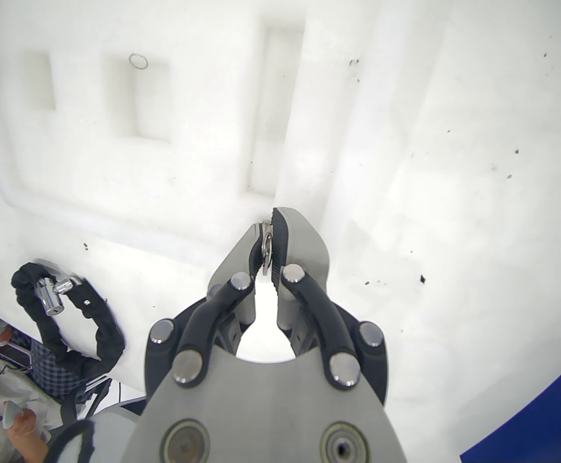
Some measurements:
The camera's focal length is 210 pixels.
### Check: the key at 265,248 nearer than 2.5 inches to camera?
no

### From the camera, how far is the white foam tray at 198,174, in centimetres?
14.1 centimetres

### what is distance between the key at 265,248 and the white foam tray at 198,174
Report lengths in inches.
2.8 inches

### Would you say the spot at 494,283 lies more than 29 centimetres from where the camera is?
no

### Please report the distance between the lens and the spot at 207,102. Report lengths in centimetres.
12.3 centimetres

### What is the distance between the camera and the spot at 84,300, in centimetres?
25.4 centimetres

